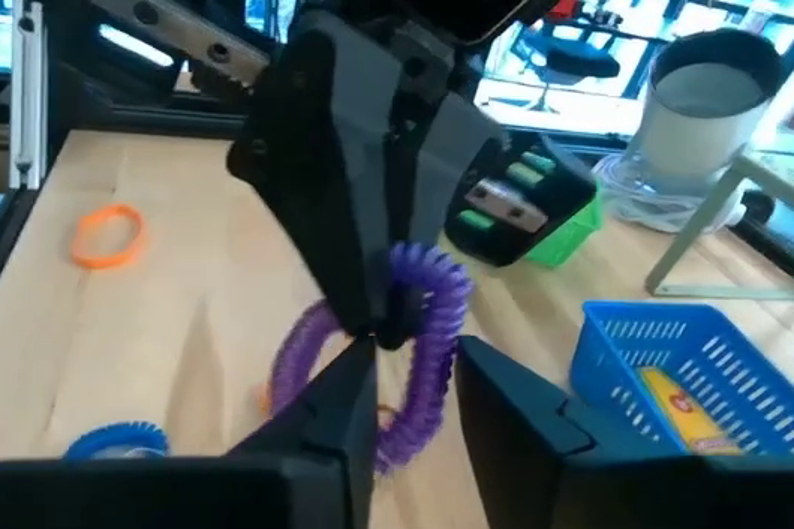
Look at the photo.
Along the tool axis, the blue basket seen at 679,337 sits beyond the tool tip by 20.9cm.
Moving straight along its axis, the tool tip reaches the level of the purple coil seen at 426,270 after 0.7cm.
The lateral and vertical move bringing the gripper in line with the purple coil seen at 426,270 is 0.0cm to the right and 1.7cm up.
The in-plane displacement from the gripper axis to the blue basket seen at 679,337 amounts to 20.3cm to the right and 11.1cm down.
